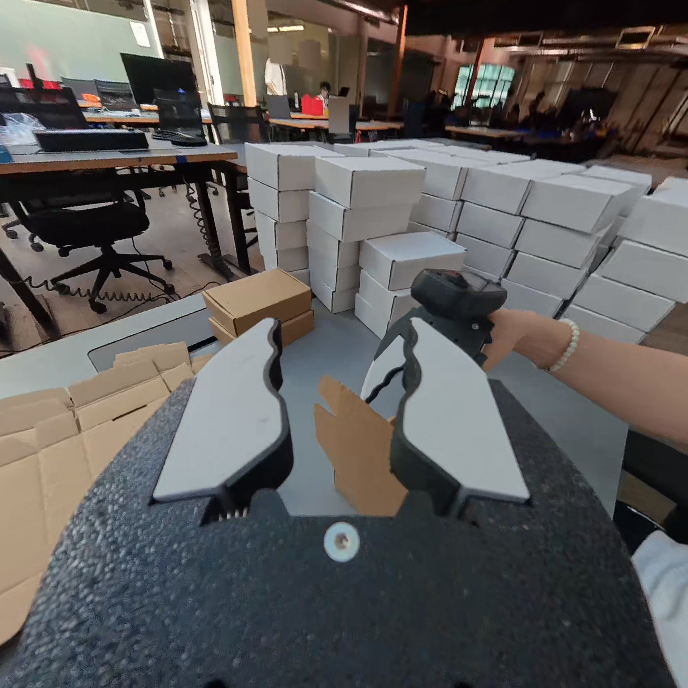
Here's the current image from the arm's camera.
Along the camera's viewing axis, the spot at (407, 478) is 0.07 meters out.
The camera is separated from the spot at (140, 183) by 1.40 meters.
Relative to the camera, the spot at (428, 133) sits at a depth of 4.17 meters.
In the real scene, the spot at (64, 137) and the spot at (157, 321) are separated by 1.35 meters, point to point.
Between the spot at (407, 478) and the spot at (140, 183), the distance is 1.86 meters.
Between the spot at (64, 137) and the spot at (157, 321), the greater distance from the camera belongs to the spot at (64, 137).
Ranking the spot at (228, 124) and the spot at (148, 352) by depth, the farther comes out as the spot at (228, 124).
